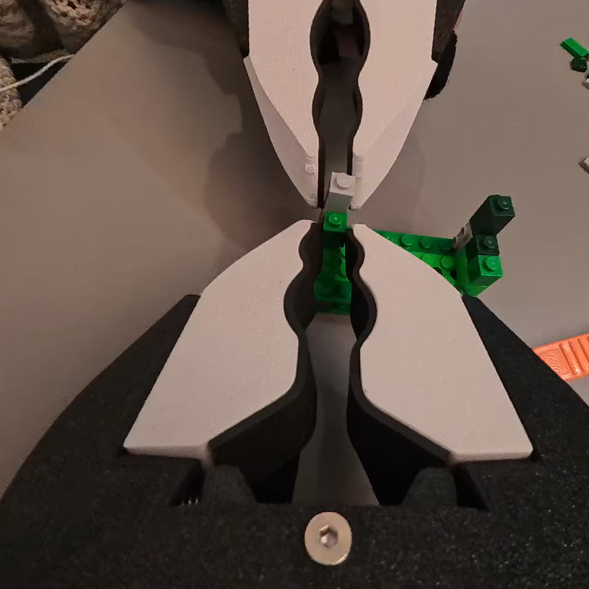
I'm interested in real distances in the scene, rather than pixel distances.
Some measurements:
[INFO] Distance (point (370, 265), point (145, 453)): 6.4 cm
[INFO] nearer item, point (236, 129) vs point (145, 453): point (145, 453)
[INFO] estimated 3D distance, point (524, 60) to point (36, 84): 32.8 cm
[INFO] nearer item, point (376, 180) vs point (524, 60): point (376, 180)
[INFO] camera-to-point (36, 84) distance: 29.1 cm
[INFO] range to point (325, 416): 15.0 cm
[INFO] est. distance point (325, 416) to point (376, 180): 8.7 cm
